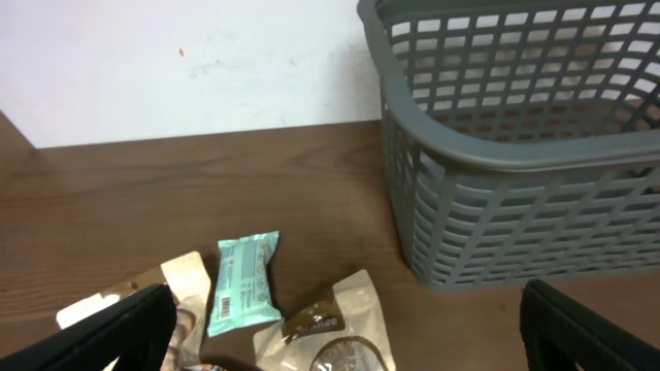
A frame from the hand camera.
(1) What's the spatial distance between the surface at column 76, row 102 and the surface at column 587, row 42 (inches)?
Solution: 32.0 inches.
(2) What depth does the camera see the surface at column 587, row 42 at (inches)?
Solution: 17.1 inches.
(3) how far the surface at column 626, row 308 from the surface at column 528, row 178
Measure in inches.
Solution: 12.6 inches.
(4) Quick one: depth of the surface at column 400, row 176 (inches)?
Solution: 13.5 inches.
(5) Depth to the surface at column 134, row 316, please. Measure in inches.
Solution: 3.0 inches.
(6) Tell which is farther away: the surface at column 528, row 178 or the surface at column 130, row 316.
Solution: The surface at column 528, row 178.
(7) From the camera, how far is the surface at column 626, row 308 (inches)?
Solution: 15.6 inches.
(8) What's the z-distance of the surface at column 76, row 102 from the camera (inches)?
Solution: 23.6 inches.
